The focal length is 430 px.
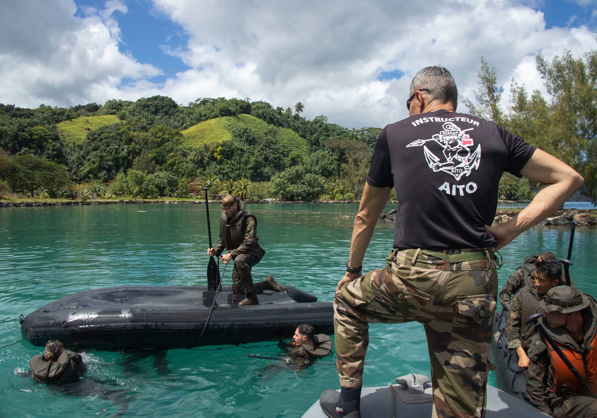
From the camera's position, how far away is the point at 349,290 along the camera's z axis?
8.34 feet

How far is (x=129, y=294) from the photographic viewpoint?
7.13 meters

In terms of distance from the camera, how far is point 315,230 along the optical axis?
26.1 meters

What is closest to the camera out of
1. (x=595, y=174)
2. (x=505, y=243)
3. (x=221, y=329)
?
(x=505, y=243)

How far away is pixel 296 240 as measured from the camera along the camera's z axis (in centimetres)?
2055

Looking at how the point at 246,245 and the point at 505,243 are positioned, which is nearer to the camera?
the point at 505,243

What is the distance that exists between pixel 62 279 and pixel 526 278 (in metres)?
10.9

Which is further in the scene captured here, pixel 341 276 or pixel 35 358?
pixel 341 276

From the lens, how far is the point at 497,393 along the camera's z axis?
2957 mm

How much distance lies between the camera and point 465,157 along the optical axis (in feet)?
7.43

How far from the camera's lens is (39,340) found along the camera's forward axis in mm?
6035

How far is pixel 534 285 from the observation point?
495cm

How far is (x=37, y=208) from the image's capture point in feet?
156

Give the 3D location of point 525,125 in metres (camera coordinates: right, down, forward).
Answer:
(17.80, -6.54, 33.94)

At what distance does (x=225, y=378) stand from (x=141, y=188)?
79.2m

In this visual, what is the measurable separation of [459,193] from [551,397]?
102 inches

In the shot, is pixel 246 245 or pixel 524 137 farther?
pixel 524 137

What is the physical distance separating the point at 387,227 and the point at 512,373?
76.4 feet

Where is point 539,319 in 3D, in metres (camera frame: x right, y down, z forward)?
(2.10, 0.96, 3.77)

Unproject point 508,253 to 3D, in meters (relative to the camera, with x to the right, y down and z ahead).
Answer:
(8.36, 1.77, 17.22)

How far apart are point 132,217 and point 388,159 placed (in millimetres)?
36548

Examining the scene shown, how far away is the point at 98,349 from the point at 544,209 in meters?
6.02

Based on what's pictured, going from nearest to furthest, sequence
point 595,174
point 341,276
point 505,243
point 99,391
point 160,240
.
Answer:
point 505,243 → point 99,391 → point 341,276 → point 160,240 → point 595,174
